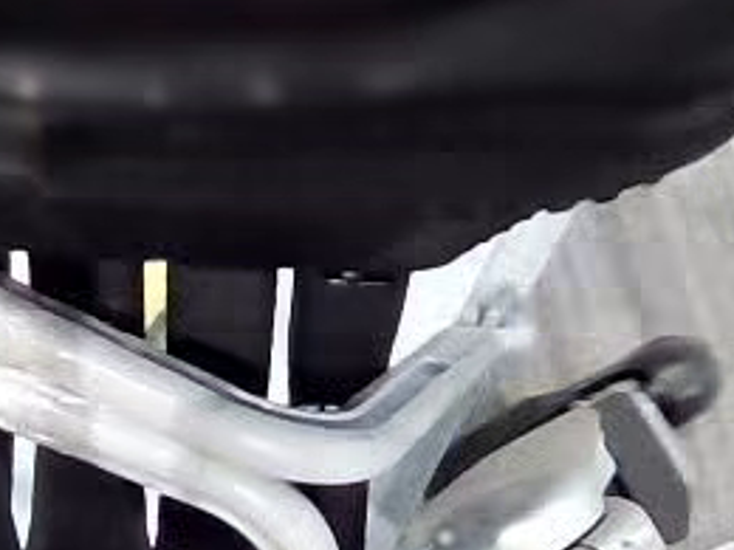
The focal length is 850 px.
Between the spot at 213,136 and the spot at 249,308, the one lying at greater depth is the spot at 249,308.
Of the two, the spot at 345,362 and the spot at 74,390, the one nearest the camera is the spot at 74,390.
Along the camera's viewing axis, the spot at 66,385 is 0.082 m out.
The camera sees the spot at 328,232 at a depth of 0.070 m.
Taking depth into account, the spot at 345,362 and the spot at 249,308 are 0.015 m apart.
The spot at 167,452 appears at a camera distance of 0.087 m.
